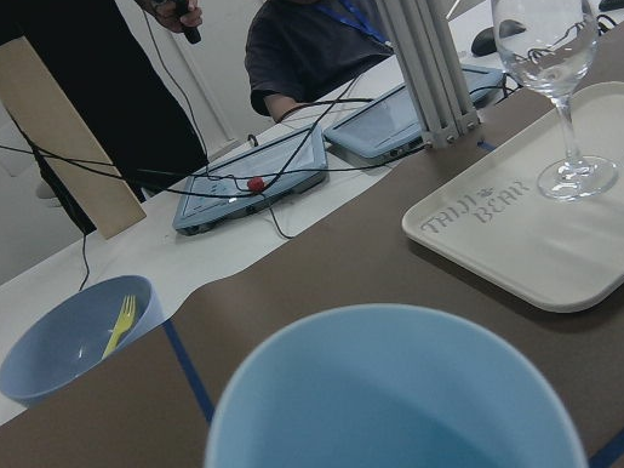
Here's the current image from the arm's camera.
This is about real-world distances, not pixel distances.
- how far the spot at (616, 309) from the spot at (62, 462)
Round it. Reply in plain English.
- Roughly 18 inches in a straight line.
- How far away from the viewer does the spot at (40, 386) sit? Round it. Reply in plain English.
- Roughly 27 inches.
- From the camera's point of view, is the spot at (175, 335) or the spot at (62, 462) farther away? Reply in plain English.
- The spot at (175, 335) is further away.
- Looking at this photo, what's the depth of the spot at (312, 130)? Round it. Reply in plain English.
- Maybe 43 inches.
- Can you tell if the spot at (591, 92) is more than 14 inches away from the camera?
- Yes.
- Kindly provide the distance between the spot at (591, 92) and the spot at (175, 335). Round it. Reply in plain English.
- Looks like 21 inches.
